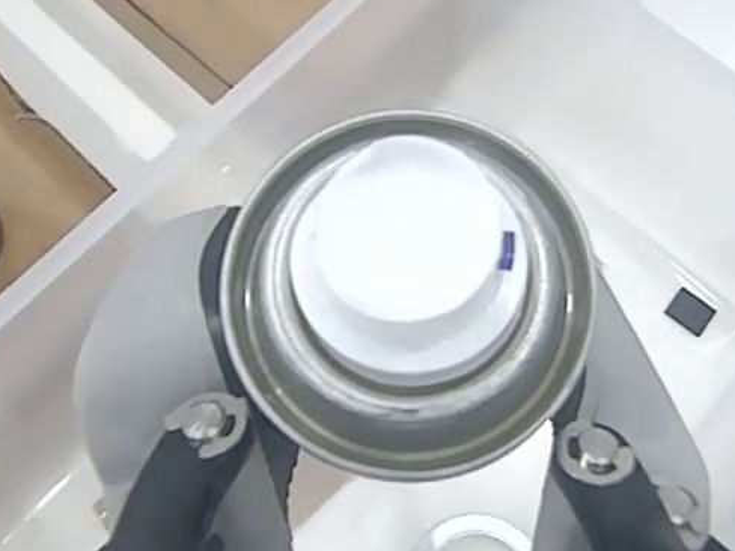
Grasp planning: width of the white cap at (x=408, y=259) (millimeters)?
around 29 millimeters
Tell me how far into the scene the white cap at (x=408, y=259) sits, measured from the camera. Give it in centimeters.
around 9 centimeters
